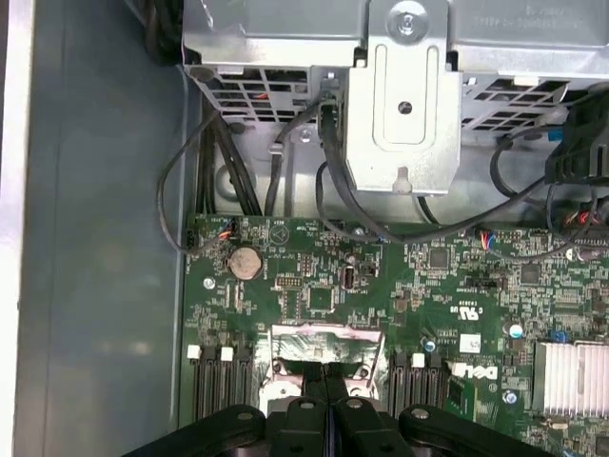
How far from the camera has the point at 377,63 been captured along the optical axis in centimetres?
16.0

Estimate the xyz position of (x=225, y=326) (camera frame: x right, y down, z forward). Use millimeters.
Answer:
(-49, 60, 243)

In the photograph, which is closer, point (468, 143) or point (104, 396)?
point (104, 396)

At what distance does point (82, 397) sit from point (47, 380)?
0.095ft

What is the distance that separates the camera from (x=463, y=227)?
0.230 metres

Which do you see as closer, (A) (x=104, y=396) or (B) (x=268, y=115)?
(A) (x=104, y=396)

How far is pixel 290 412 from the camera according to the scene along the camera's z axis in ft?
0.354

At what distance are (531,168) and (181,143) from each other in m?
0.231

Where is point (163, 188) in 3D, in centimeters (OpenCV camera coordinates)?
(-7.7, -2.5, 20.9)

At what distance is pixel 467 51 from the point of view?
16.1cm

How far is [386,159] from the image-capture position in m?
0.159

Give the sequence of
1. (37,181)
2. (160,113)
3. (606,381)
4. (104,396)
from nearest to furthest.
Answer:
(37,181), (104,396), (160,113), (606,381)

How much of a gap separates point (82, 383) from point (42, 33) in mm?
116

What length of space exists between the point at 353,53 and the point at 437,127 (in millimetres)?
48

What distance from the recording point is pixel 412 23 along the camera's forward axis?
0.523 feet

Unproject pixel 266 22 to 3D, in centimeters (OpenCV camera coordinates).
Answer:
(-1.5, -9.1, 16.2)

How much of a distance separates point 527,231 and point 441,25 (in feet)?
0.476

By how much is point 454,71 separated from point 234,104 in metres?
0.119

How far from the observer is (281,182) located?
0.258 metres

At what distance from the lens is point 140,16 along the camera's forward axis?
0.168 metres

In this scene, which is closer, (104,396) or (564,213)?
(104,396)

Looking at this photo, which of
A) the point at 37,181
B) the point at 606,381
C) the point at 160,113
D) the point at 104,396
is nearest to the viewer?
the point at 37,181

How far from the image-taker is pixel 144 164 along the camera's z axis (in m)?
0.184
